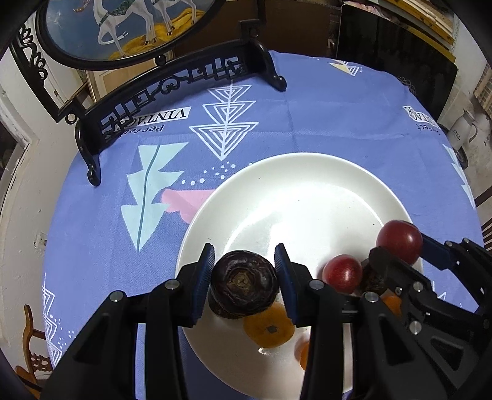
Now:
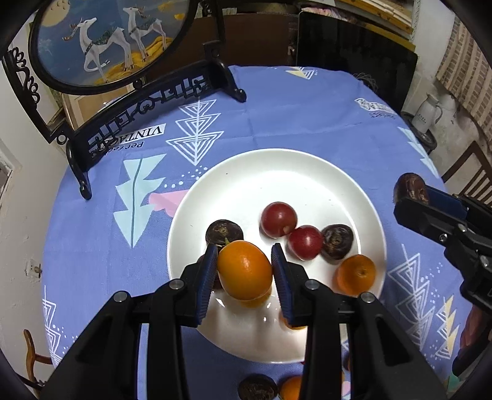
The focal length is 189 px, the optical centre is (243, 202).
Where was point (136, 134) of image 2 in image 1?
[156, 116]
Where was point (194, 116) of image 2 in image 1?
[225, 101]
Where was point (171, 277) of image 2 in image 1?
hidden
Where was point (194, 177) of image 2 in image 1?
[219, 175]
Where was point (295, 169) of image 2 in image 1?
[341, 183]
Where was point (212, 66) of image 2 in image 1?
[249, 47]
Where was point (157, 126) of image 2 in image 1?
[181, 109]
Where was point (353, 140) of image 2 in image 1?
[401, 154]
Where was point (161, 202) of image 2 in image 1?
[176, 202]
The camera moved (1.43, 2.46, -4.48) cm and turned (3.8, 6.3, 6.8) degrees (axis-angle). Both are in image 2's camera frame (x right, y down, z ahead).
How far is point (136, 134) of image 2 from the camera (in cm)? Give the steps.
In image 1: (156, 116)
Lens distortion: too large to triangulate
Depth: about 33.3 cm
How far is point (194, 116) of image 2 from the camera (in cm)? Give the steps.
In image 1: (225, 101)
Lens distortion: too large to triangulate
Depth: about 34.8 cm
